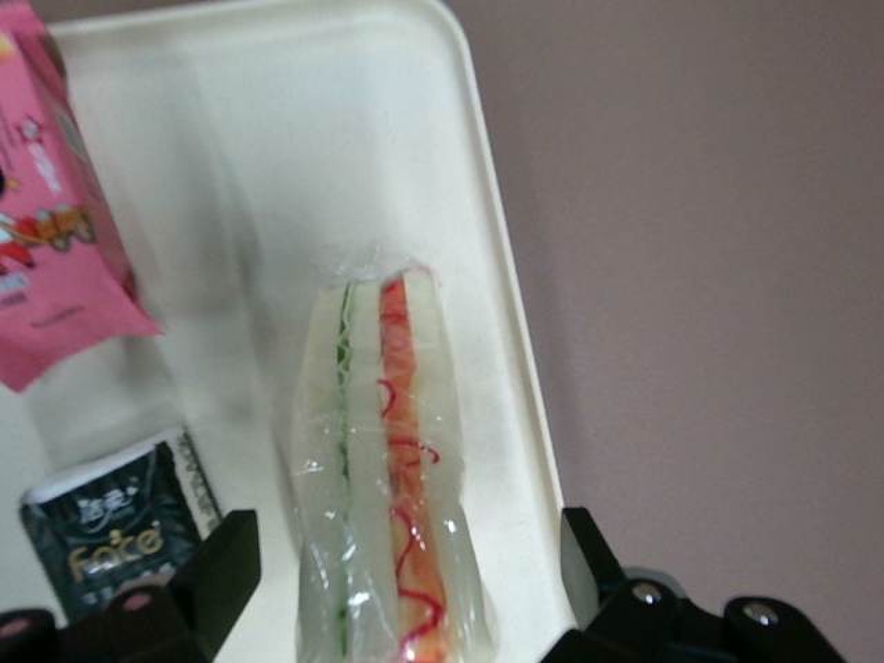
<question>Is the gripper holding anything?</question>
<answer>No, the gripper's jaws are open and don't appear to be holding anything.</answer>
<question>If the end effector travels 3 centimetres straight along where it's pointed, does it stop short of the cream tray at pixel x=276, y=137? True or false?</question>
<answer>True</answer>
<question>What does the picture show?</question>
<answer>A wrapped sandwich, a pink packet and a small dark packet on a cream tray, with black gripper jaws at the bottom edge.</answer>
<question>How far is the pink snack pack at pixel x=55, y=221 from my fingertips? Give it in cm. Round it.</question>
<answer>15 centimetres</answer>
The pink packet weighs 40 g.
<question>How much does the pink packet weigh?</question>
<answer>The pink packet weighs 40 g.</answer>
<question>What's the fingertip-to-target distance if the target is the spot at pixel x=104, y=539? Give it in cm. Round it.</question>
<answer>12 centimetres</answer>
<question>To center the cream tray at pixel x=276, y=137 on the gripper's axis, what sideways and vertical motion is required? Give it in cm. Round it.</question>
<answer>Left: 6 centimetres, up: 12 centimetres</answer>
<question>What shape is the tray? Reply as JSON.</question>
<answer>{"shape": "rectangular with rounded corners"}</answer>
